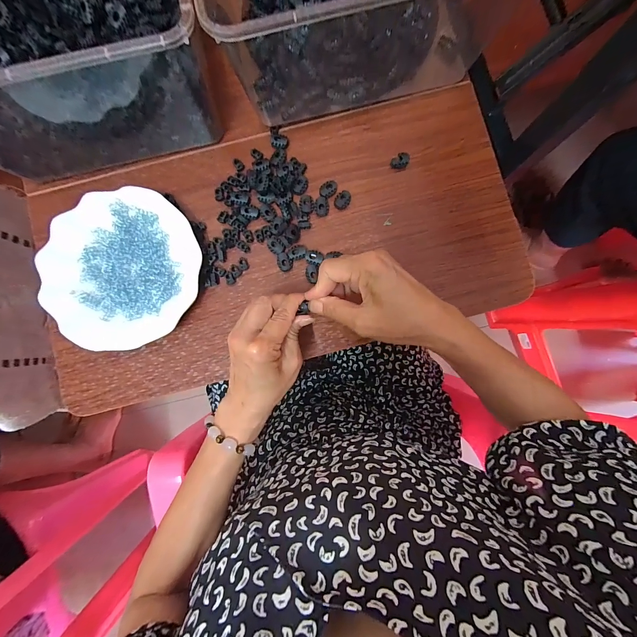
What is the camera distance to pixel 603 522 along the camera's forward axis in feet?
0.593

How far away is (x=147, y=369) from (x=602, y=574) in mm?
424

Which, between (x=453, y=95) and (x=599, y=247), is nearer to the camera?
(x=453, y=95)

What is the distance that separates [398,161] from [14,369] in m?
0.612

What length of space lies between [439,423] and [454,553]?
31.6cm

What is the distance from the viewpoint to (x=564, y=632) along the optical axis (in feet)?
0.438

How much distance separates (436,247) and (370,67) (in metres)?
0.216

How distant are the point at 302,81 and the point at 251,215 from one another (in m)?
0.169

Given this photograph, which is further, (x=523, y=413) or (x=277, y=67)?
(x=277, y=67)

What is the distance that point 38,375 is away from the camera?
46.7 cm

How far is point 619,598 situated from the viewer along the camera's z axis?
15.5 cm

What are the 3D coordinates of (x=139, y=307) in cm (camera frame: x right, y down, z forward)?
(-21.1, -1.3, 34.7)

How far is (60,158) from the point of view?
344mm

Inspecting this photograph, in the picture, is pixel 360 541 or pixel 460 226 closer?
pixel 360 541

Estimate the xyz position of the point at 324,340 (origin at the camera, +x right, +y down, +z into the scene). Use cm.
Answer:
(0.7, 2.7, 36.2)

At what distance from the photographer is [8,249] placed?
457 millimetres

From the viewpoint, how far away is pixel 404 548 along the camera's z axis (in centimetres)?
18.1

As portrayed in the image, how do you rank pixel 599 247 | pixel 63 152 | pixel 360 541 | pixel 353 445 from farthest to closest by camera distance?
pixel 599 247
pixel 63 152
pixel 353 445
pixel 360 541

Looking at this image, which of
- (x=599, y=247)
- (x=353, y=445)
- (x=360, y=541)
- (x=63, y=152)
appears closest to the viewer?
(x=360, y=541)

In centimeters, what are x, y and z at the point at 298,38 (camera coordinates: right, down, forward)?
(-2.3, -31.7, 33.3)

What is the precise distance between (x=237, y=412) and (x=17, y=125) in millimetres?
370

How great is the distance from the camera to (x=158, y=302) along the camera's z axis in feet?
1.137

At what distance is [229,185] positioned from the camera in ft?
1.197
